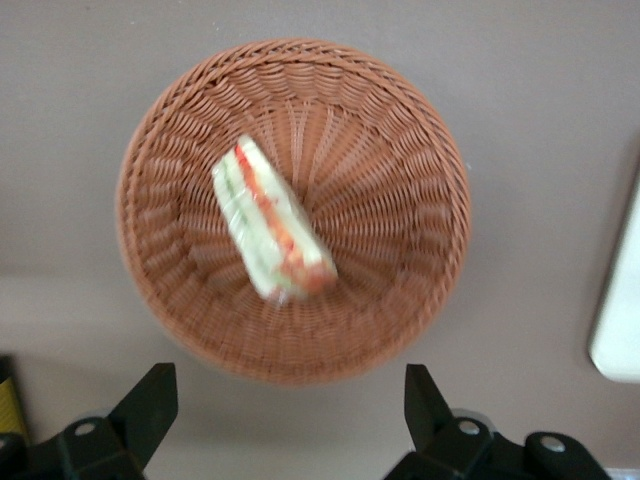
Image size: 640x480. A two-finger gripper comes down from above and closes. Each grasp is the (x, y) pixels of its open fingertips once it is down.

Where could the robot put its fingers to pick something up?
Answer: [[226, 270], [327, 205]]

